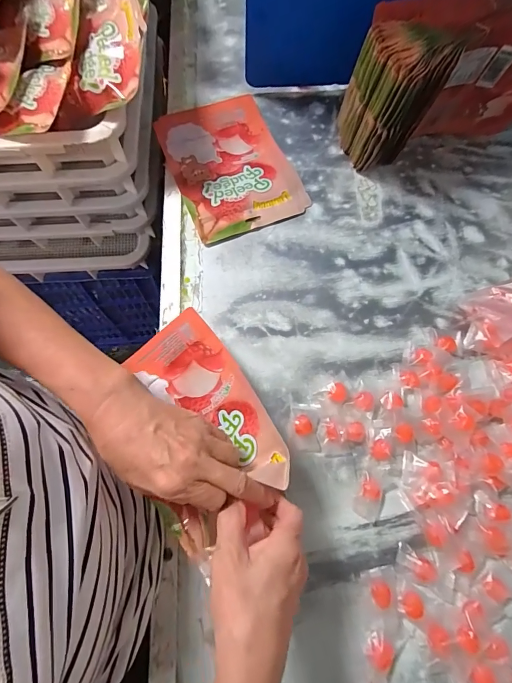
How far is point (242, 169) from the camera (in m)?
0.524
